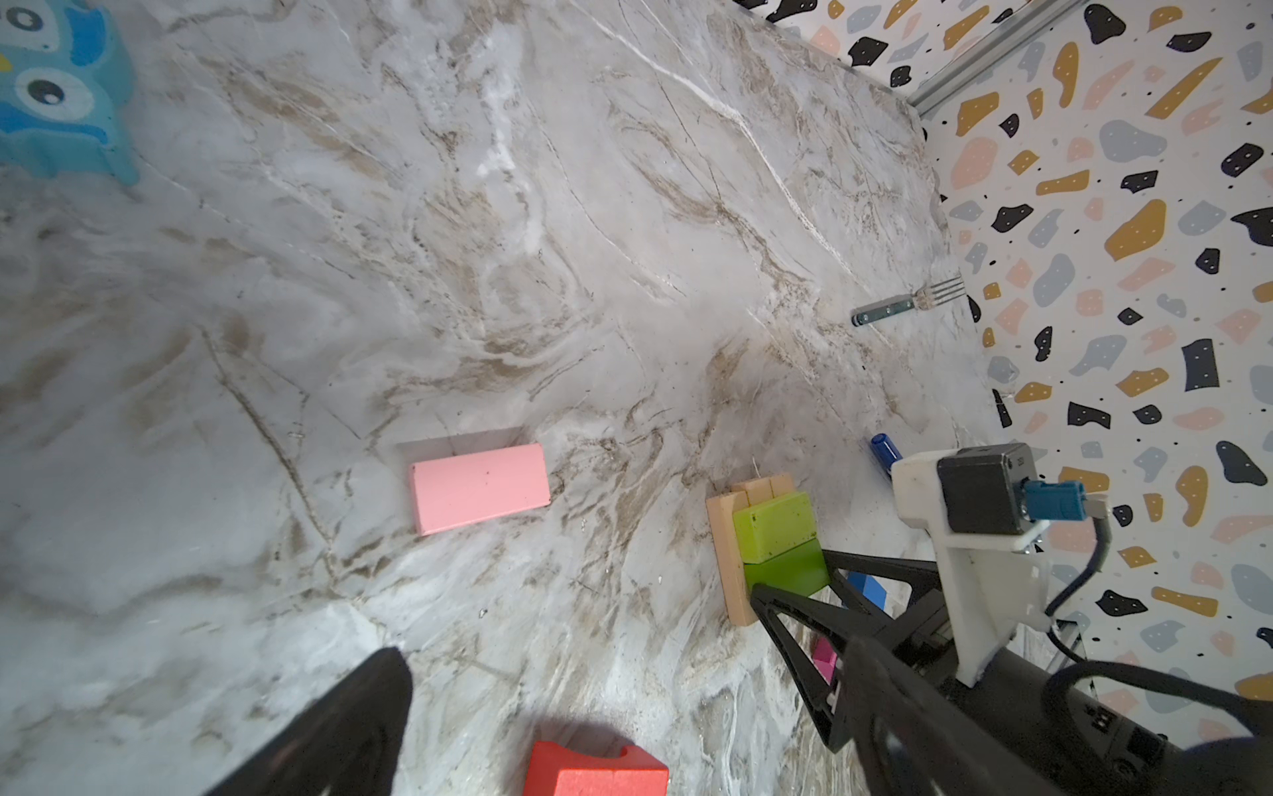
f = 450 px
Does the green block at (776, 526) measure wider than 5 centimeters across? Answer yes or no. No.
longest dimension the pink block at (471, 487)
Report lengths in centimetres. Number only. 5.9
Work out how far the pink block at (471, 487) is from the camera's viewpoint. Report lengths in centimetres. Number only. 20.4
